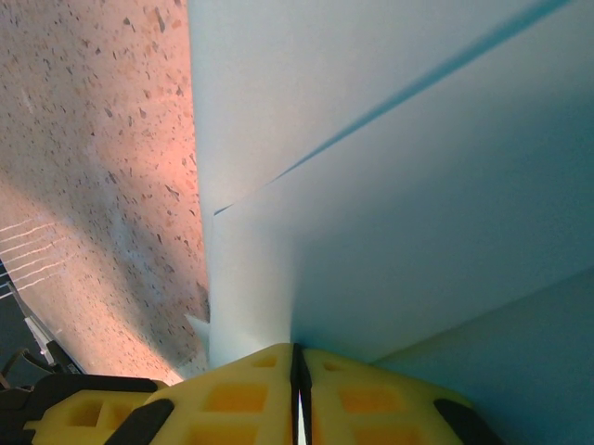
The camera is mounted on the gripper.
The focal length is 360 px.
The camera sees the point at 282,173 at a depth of 7.0 centimetres.
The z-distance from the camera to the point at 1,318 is 57.8 centimetres.
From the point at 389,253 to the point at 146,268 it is 11.1 centimetres.
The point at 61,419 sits 11.7 centimetres from the camera.
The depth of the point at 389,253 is 6.2 centimetres.
